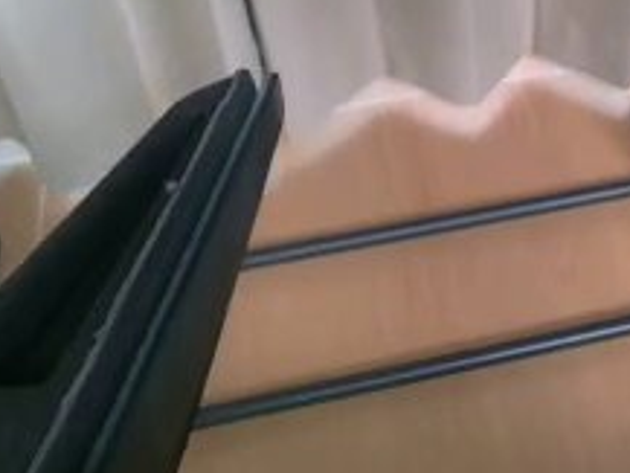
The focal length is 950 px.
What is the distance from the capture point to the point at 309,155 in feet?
3.720

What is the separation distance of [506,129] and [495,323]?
0.904 ft

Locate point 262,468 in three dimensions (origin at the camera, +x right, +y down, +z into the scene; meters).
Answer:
(-0.040, 0.209, 0.924)

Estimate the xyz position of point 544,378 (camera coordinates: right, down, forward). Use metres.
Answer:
(0.224, 0.140, 0.922)

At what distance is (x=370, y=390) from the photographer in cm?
93.9

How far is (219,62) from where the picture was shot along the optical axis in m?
0.994

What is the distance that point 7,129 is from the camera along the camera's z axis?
1.108 meters

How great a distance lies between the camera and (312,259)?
1.054 m

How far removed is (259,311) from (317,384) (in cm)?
11.4

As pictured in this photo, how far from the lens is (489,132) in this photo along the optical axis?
113.0 centimetres

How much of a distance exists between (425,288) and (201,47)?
0.332m

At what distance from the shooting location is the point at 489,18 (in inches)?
40.20

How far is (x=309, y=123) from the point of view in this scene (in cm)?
110.2

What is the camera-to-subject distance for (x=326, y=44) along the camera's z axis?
103.6 cm

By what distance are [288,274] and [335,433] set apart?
19.3 cm

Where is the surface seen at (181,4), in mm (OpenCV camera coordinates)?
(-123, -224, 952)

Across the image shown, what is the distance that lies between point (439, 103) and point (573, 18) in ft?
0.615

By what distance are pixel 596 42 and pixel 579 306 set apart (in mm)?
331
